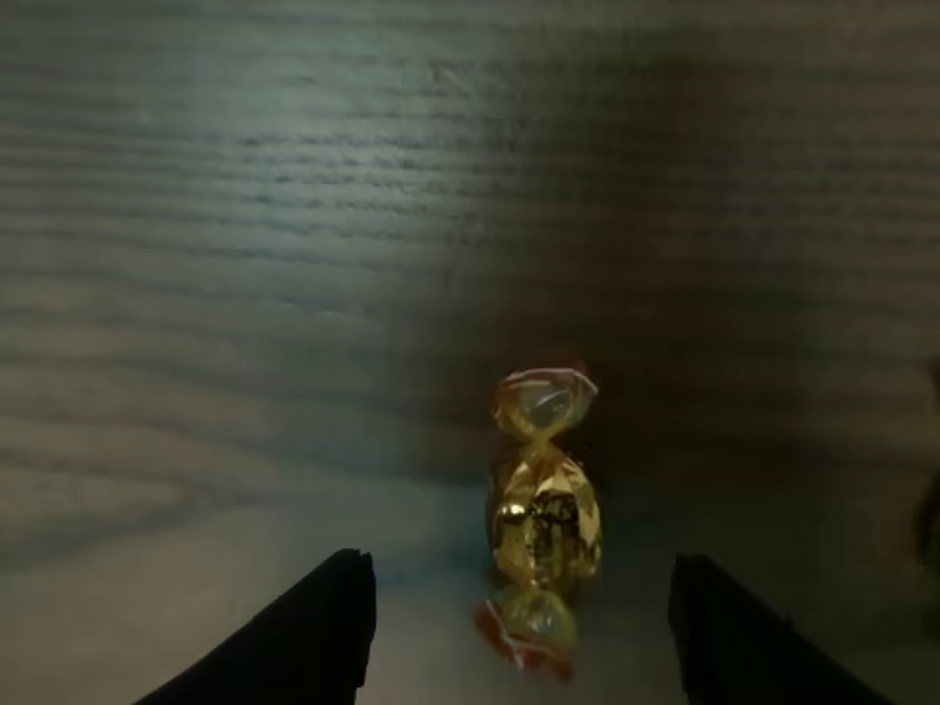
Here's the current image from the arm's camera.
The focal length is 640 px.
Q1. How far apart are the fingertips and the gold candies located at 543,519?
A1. 1.0 cm.

